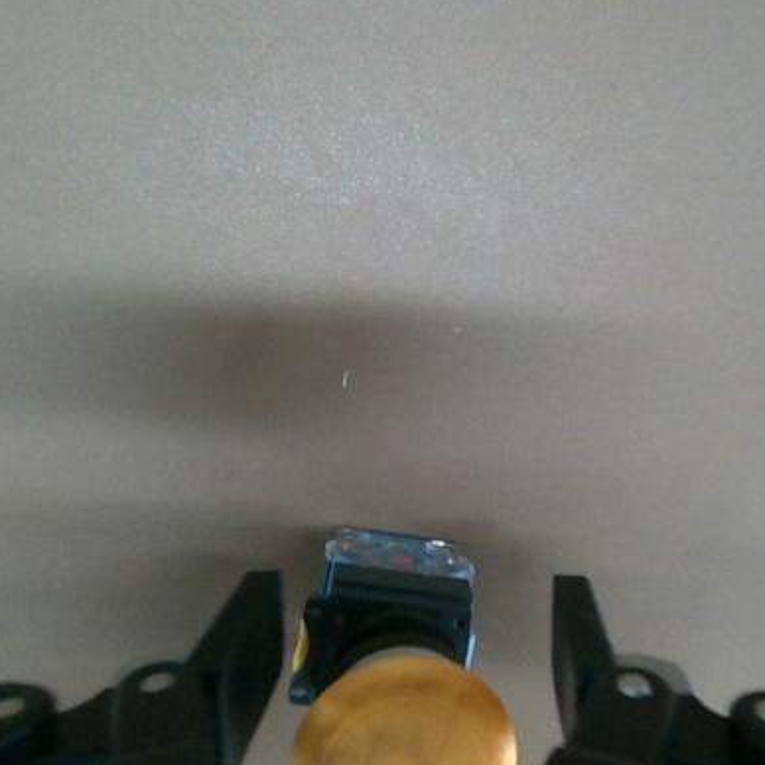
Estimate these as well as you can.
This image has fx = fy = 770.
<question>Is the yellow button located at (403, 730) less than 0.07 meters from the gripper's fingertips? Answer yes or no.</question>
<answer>Yes</answer>
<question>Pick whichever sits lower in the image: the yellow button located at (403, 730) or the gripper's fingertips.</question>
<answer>The yellow button located at (403, 730)</answer>
